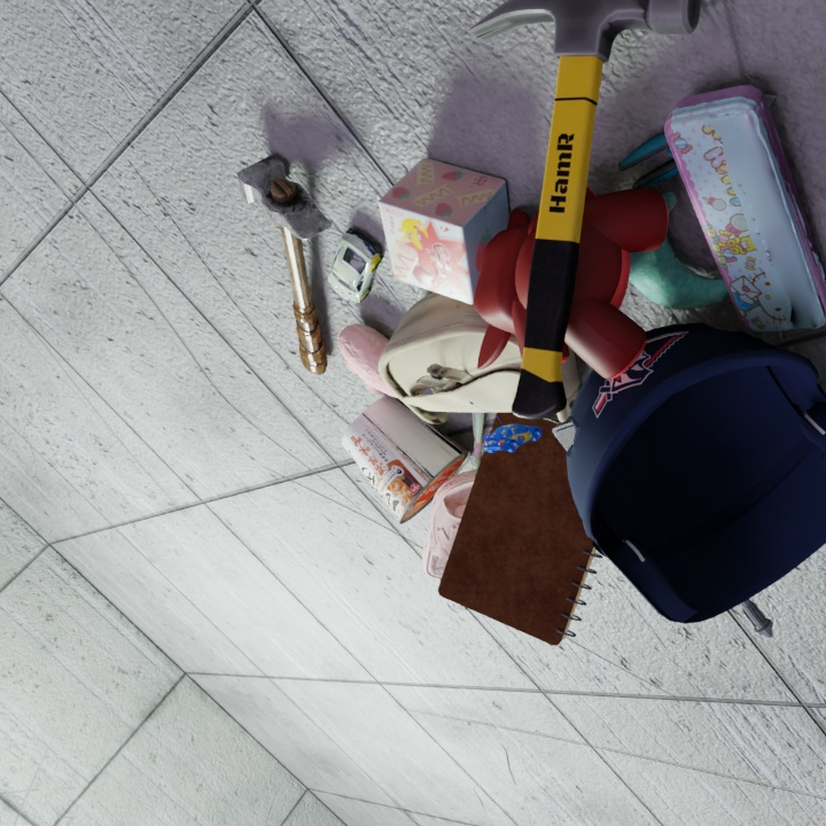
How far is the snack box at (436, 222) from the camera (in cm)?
98.1
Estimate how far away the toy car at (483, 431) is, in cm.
108.2
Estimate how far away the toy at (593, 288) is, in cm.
88.4
